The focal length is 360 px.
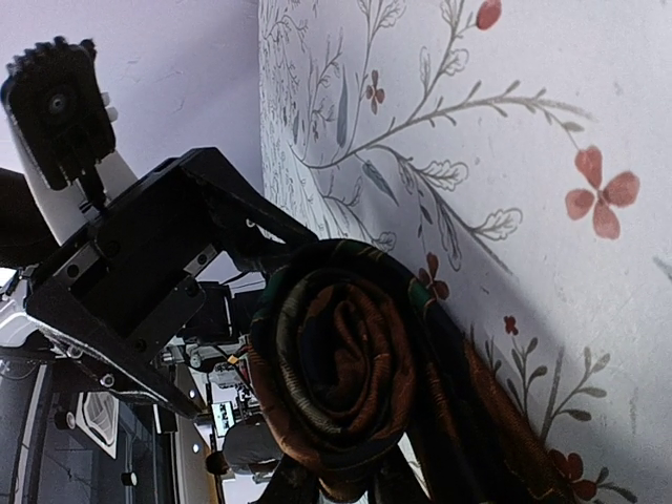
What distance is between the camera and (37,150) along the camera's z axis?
0.096 metres

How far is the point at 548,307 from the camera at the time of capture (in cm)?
5.3

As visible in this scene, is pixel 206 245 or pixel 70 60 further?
pixel 206 245

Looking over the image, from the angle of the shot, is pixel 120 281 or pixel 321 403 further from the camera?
pixel 120 281

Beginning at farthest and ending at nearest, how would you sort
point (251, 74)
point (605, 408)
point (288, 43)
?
1. point (251, 74)
2. point (288, 43)
3. point (605, 408)

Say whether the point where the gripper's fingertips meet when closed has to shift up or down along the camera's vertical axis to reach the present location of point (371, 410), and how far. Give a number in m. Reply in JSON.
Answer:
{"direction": "up", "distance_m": 0.018}

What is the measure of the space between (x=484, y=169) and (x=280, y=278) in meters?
0.060

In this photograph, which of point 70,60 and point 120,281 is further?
point 120,281

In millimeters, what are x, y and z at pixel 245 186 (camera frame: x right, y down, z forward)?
(-38, -26, 144)

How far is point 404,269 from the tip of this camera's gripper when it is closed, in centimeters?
5.0

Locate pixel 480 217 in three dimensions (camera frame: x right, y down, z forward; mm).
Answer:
(29, -6, 69)

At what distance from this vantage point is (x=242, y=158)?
0.594m

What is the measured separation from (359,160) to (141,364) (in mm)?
103

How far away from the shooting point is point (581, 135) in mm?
41

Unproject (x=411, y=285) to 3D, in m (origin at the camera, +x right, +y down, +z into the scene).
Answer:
(0.019, 0.009, 0.092)

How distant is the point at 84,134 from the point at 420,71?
4.93 inches

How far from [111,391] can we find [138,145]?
51.9 cm

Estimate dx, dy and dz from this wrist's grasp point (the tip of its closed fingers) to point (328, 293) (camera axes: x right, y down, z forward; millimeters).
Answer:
(-4, -40, 3)

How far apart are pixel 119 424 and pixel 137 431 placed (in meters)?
0.335

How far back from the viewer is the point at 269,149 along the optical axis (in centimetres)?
42.2

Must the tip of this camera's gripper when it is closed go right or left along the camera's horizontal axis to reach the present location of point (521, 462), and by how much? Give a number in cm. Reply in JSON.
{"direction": "right", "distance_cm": 3.4}

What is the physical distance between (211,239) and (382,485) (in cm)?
15.1

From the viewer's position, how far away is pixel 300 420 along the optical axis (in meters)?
0.072

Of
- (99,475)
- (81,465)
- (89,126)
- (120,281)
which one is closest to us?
(89,126)

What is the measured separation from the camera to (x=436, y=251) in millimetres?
88

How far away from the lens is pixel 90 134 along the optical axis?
11.6cm

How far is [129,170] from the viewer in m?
0.165
